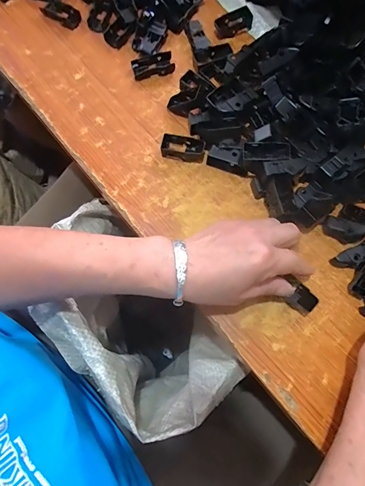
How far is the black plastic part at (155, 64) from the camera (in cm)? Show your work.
Endpoints: (133, 73), (174, 63)
Actual size ≈ 5.5 cm
Size in pixels = √((174 - 133)² + (73 - 63)²) = 42 px
Focal length ≈ 330 px
Distance from the camera = focal length · actual size / size in pixels = 330 · 5.5 / 42 = 43.2 cm
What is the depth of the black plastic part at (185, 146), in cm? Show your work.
Endpoints: (161, 143), (204, 153)
Actual size ≈ 5.3 cm
Size in pixels = √((204 - 161)² + (153 - 143)²) = 44 px
Distance from the camera = focal length · actual size / size in pixels = 330 · 5.3 / 44 = 39.8 cm
